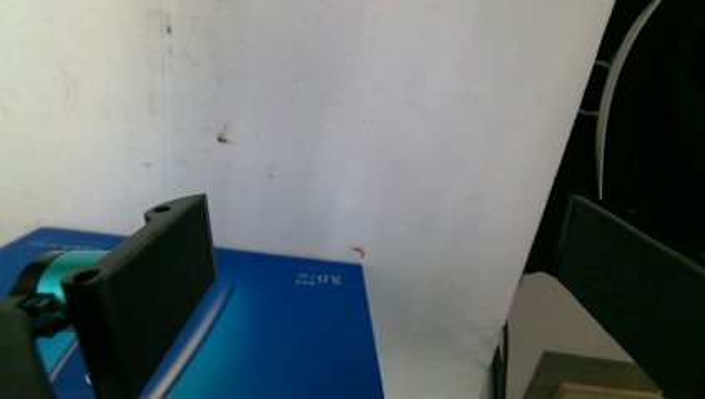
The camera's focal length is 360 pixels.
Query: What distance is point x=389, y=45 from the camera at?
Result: Its depth is about 0.245 metres.
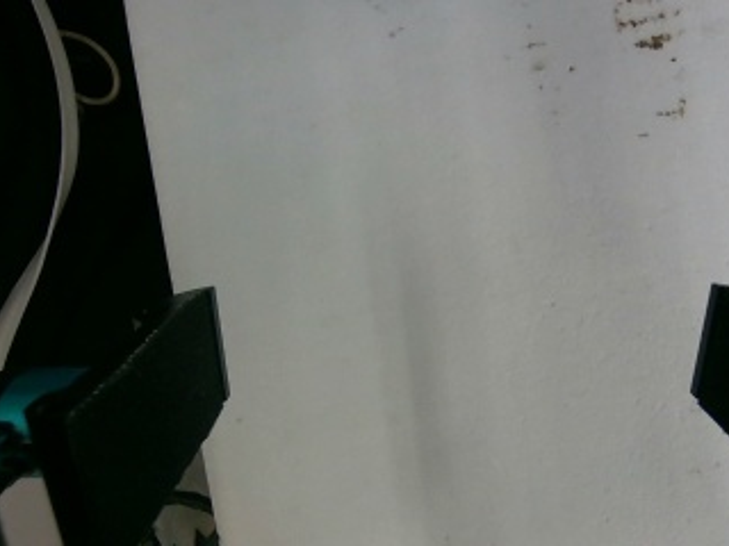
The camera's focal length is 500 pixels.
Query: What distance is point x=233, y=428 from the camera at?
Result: Its depth is about 0.230 metres.
